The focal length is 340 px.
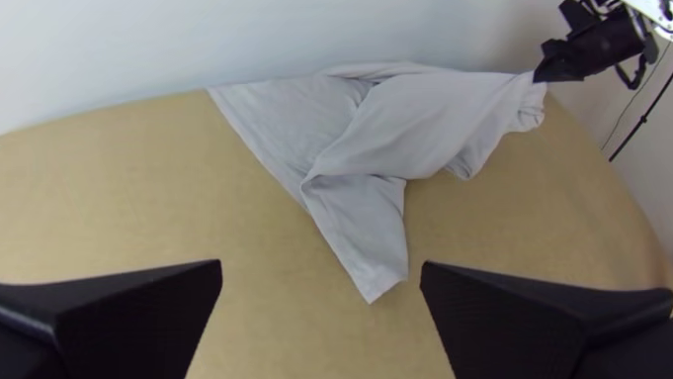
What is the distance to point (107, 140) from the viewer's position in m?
0.38

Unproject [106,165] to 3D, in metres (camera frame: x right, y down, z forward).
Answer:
(-0.289, -0.028, 0.360)

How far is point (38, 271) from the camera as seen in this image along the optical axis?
257mm

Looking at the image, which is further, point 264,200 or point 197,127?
point 197,127

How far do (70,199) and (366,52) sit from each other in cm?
52.7

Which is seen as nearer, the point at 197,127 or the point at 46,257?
the point at 46,257

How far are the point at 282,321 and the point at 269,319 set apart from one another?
0.040 ft

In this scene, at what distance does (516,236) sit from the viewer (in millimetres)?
427

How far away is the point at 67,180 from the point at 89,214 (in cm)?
7.0

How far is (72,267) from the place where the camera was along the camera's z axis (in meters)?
0.28

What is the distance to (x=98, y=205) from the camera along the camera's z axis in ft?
1.07

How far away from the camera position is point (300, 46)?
1.695 feet

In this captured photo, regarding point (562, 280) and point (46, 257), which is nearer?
point (46, 257)

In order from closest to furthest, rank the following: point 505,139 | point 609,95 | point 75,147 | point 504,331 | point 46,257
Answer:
point 504,331, point 46,257, point 75,147, point 505,139, point 609,95

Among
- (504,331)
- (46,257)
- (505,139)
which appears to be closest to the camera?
(504,331)

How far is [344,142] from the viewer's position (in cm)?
43.5

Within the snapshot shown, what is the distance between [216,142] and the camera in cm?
42.0

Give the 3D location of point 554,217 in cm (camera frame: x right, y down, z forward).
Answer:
(35.2, 4.6, 46.8)

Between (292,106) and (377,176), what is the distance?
168 millimetres

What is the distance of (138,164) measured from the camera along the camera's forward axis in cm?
37.3

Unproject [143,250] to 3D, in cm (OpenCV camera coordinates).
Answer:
(-19.9, 6.5, 31.2)

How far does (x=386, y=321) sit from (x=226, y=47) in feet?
1.40

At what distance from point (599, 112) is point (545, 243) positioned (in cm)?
148.6
